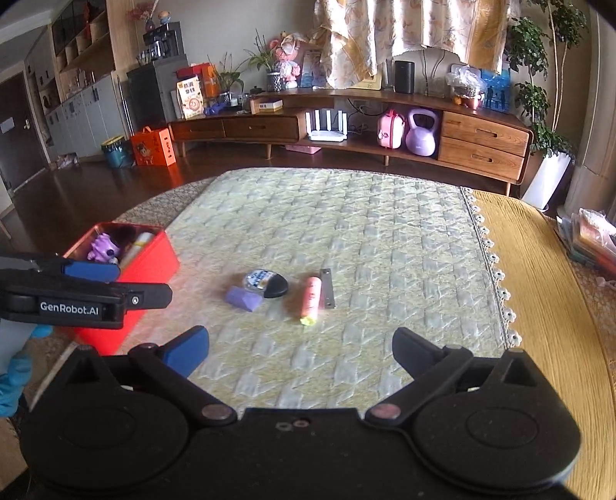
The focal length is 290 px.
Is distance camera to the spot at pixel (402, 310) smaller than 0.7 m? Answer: yes
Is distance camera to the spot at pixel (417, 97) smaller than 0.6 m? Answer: no
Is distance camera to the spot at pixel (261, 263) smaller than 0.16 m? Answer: no
